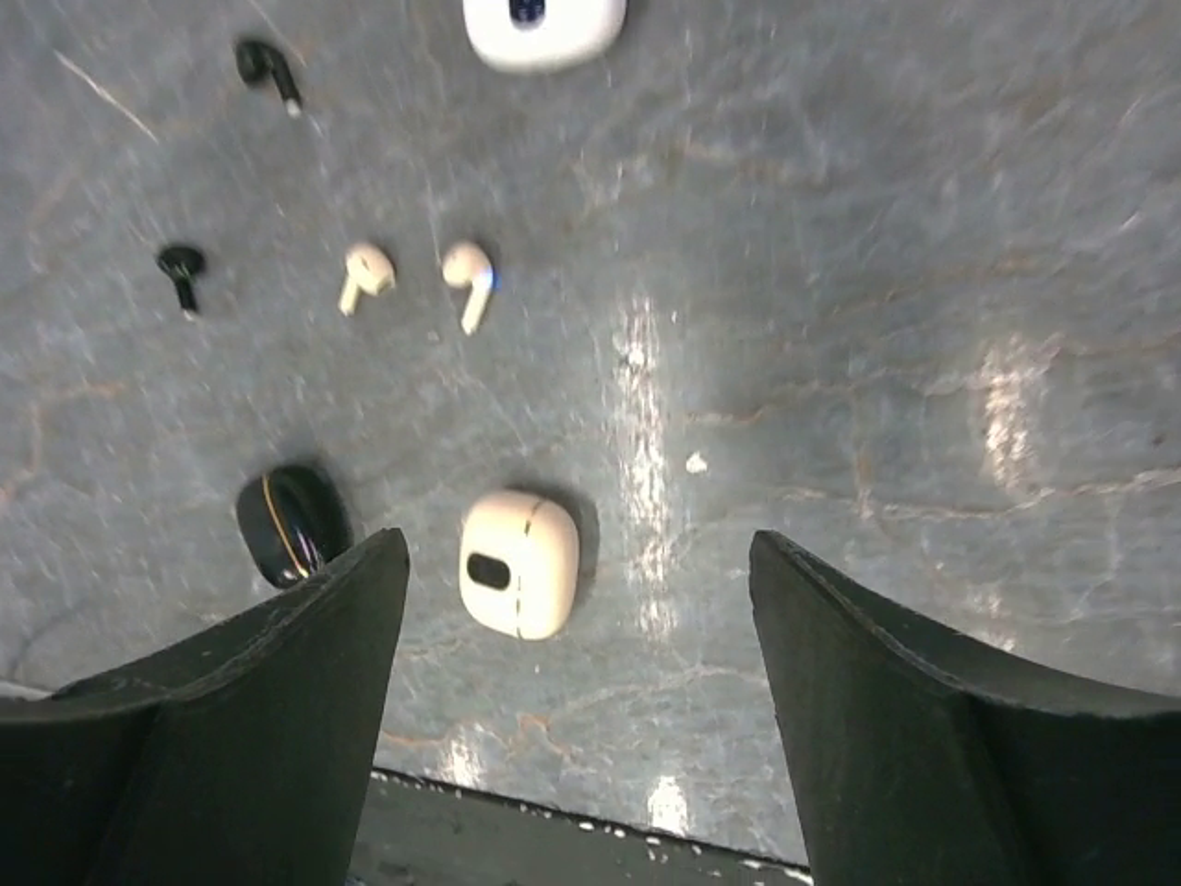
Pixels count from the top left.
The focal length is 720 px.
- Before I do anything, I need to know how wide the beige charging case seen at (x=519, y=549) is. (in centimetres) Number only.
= 4.2
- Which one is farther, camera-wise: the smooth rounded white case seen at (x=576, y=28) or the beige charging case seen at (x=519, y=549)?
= beige charging case
